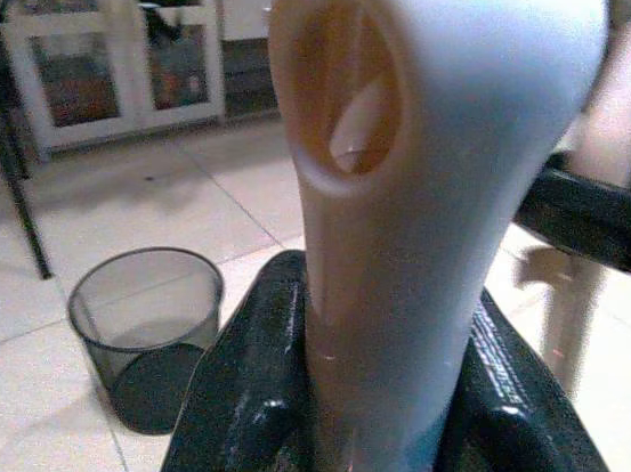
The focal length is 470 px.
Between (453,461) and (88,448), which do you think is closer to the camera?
(453,461)

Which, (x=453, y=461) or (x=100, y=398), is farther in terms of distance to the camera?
(x=100, y=398)

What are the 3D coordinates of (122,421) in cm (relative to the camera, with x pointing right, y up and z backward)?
(-33.0, -31.8, -81.0)

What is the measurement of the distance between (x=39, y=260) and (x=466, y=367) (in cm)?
118.8

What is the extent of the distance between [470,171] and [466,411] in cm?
3.0

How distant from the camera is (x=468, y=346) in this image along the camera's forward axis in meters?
0.063

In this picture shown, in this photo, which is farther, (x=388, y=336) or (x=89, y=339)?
(x=89, y=339)

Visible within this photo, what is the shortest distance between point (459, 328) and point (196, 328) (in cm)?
70.4

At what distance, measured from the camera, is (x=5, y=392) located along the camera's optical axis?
847 mm

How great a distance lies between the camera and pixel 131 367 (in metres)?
0.714

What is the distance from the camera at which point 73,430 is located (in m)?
0.798

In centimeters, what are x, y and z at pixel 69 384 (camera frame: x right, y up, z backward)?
(-45.0, -27.3, -86.3)

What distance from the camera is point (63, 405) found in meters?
0.832

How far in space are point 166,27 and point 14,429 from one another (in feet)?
2.488

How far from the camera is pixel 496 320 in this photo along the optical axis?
0.065 meters

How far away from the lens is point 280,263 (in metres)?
0.073

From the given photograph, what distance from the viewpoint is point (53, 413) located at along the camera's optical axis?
820 mm

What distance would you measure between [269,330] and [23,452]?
910mm

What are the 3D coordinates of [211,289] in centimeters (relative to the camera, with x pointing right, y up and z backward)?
(-17.7, -9.1, -80.8)

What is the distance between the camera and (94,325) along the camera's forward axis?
794 millimetres
